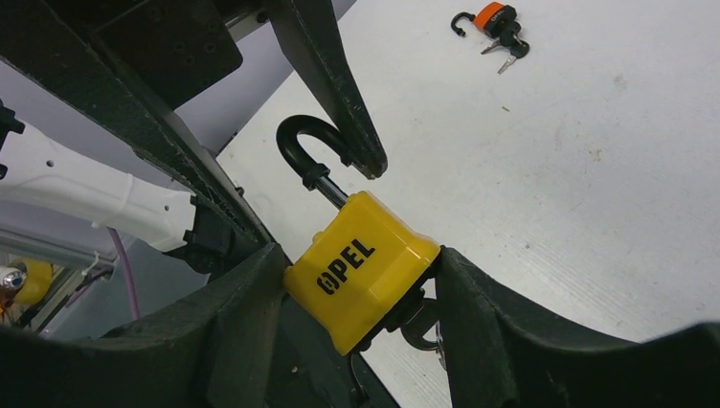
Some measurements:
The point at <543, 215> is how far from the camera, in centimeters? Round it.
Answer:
~46 cm
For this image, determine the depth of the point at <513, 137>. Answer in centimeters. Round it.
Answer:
~51 cm
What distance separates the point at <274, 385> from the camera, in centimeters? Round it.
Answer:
~53 cm
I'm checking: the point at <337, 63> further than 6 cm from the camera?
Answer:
yes
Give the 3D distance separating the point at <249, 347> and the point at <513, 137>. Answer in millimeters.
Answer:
~477 mm
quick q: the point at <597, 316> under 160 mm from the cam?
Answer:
no
